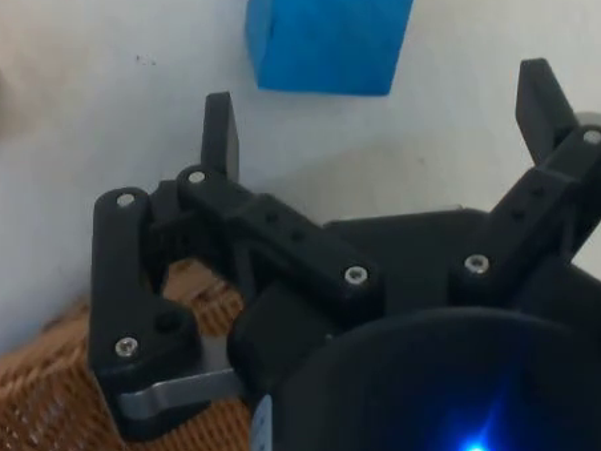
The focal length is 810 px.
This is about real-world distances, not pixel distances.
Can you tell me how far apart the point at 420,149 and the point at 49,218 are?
0.17m

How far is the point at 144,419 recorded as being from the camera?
0.14 metres

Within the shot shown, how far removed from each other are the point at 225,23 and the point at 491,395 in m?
0.24

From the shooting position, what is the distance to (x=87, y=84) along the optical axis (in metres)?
0.33

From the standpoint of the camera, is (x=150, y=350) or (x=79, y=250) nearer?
(x=150, y=350)

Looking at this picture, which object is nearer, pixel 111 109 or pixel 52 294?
pixel 111 109

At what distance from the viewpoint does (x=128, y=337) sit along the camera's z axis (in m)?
0.14

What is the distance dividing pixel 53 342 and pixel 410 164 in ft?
0.58

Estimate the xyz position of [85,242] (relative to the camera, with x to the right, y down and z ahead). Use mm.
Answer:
(-100, 8, 373)

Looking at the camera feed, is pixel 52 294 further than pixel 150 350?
Yes

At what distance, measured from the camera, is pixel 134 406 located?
0.467ft

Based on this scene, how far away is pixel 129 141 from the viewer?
345 mm

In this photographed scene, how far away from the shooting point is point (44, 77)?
0.32 metres

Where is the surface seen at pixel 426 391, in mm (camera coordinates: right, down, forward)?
(17, 23, 112)

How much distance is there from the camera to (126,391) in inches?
5.50

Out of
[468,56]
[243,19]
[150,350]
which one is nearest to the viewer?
[150,350]

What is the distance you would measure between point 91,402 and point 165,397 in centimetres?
28.8

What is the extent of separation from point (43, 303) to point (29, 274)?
0.75 inches

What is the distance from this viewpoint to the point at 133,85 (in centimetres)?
33.0

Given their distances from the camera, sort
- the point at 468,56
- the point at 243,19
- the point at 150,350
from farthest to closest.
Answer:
the point at 468,56
the point at 243,19
the point at 150,350

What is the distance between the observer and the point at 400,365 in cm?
11.6

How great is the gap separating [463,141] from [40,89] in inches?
7.36

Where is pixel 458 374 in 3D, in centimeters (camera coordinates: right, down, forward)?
(2.2, 2.1, 11.4)
